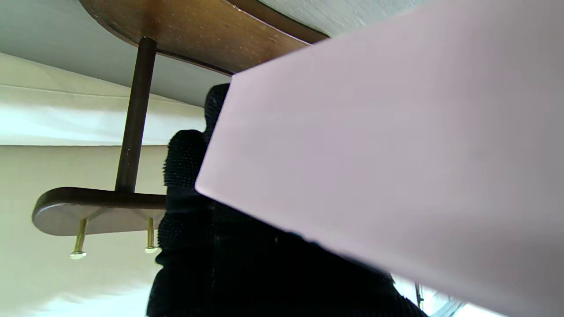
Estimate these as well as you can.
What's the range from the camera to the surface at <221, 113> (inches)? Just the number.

3.7

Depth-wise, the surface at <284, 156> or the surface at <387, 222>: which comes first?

surface at <387, 222>

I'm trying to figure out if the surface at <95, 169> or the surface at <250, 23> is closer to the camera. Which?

surface at <250, 23>

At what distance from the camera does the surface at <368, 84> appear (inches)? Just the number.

2.5

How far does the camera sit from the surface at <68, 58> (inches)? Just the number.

11.4

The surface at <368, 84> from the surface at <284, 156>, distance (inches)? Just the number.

1.2

